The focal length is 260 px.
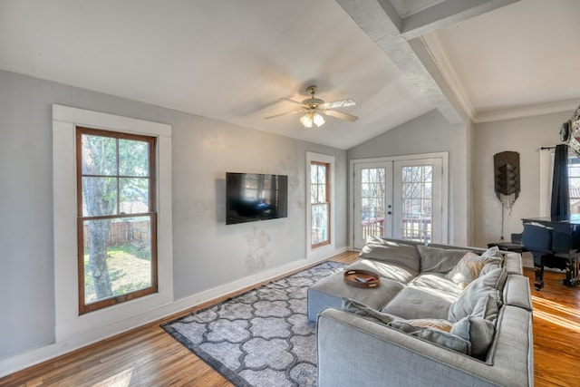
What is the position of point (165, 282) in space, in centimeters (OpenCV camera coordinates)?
(-140, 100, 296)

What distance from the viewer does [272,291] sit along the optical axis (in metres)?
3.59

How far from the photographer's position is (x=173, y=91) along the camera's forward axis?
8.92 ft

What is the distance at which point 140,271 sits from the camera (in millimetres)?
2861

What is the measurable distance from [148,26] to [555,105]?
5.82 metres

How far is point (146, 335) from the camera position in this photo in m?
2.57

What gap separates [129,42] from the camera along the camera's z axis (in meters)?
2.04

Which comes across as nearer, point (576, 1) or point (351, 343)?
point (351, 343)

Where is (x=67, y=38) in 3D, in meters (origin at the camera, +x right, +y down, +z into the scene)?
(-1.61, -1.12, 1.91)

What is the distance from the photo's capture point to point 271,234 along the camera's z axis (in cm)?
424

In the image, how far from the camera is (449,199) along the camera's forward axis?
15.7 feet

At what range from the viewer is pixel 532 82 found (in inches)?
143

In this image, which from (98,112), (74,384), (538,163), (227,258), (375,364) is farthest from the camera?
(538,163)

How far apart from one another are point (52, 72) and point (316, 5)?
222 cm

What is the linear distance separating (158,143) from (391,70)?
2.91 meters

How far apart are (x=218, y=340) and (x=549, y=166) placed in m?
5.59

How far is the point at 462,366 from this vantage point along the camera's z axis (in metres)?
1.05

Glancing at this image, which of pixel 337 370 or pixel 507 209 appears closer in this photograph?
pixel 337 370

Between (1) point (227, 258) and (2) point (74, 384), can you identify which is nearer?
(2) point (74, 384)

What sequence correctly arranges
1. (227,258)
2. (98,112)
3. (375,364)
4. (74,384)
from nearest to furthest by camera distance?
(375,364) → (74,384) → (98,112) → (227,258)

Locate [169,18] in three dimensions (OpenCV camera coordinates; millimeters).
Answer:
(-879, -1271, 1916)

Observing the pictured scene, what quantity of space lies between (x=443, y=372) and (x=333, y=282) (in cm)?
167

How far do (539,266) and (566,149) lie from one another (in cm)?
192
